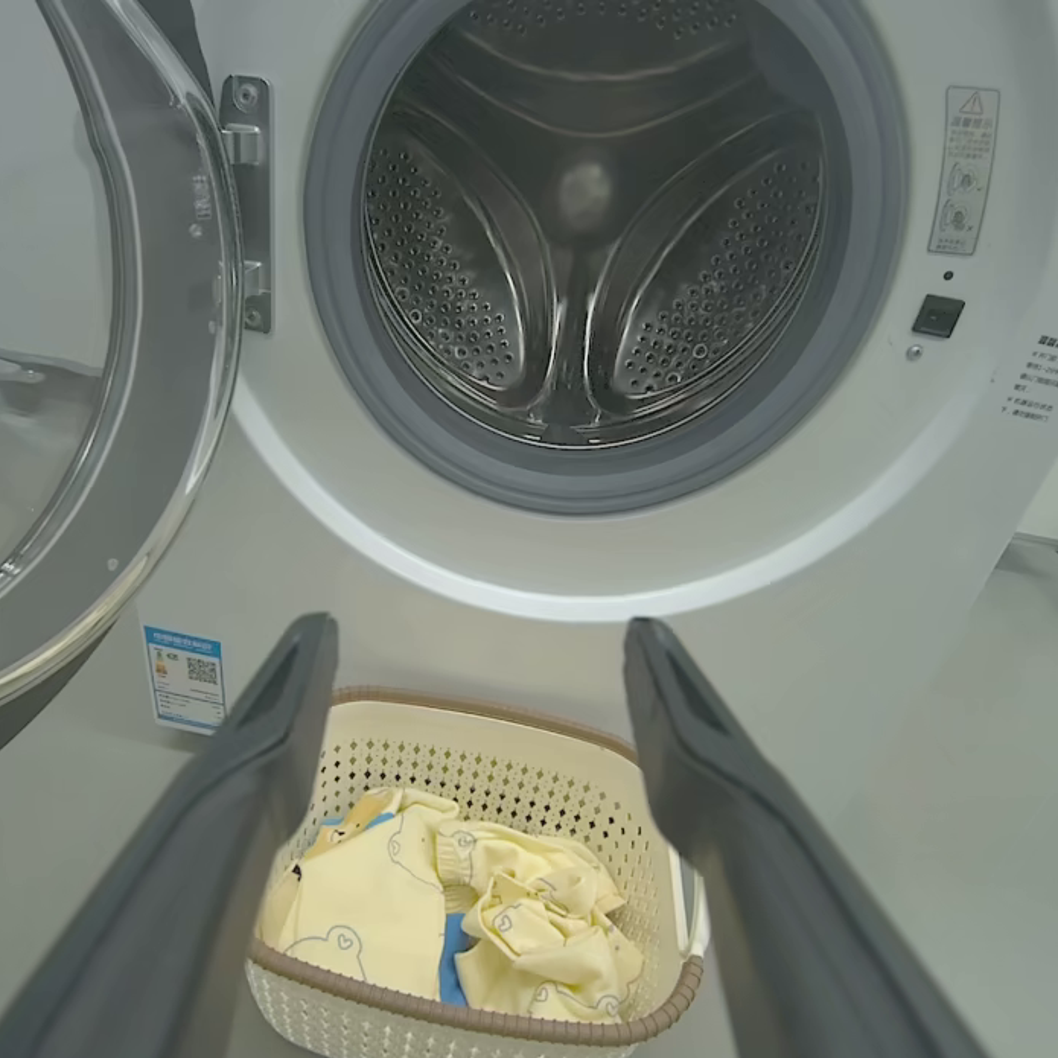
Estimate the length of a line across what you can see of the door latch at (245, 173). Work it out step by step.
True span ≈ 14.1 cm
Endpoints: (245, 76), (245, 328)
Apparent span = 328 - 76 = 252 px
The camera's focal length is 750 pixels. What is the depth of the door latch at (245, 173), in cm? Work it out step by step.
Distance = focal length × true span / apparent span = 750 × 14.1 / 252 = 42.0 cm
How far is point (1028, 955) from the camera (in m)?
0.617
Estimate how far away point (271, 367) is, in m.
0.491
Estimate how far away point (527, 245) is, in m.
0.727
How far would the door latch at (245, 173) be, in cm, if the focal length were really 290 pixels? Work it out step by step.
Distance = focal length × true span / apparent span = 290 × 14.1 / 252 = 16.2 cm
